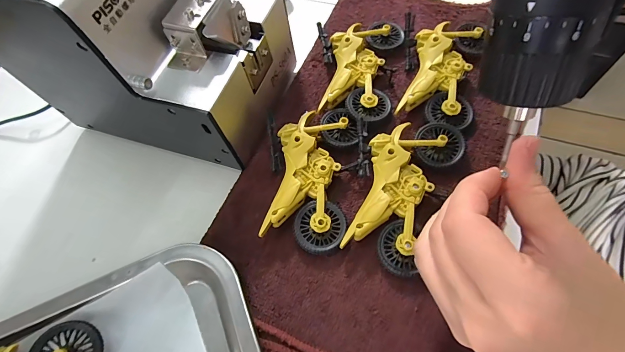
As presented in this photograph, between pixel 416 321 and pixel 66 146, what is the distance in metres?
0.339

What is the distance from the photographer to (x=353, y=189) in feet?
0.810

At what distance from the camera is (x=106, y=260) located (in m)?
0.248

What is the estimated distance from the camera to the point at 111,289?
210 mm

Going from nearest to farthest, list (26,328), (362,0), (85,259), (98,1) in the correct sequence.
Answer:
(98,1)
(26,328)
(85,259)
(362,0)

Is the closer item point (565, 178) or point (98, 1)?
point (98, 1)

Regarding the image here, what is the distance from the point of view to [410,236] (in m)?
0.210

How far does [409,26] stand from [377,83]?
0.058 metres

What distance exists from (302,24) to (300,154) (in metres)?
0.199

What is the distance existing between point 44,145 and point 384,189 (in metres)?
0.324

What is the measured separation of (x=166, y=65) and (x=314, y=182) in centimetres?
13.1

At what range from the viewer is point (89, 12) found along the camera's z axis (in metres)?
0.170

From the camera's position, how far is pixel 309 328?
0.665ft

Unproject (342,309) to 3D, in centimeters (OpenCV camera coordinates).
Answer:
(2.0, 8.7, 20.8)

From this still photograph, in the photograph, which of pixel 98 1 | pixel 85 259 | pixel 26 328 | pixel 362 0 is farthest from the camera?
pixel 362 0

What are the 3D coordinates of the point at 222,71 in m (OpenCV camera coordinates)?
(-0.061, -0.071, 0.215)

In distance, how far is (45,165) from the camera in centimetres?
29.8

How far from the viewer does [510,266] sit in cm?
12.0

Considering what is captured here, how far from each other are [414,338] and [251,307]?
104mm

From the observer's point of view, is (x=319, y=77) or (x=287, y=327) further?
(x=319, y=77)

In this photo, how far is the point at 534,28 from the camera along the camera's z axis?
0.336 ft

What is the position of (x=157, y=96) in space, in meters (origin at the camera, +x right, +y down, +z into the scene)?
(-0.102, -0.052, 0.209)
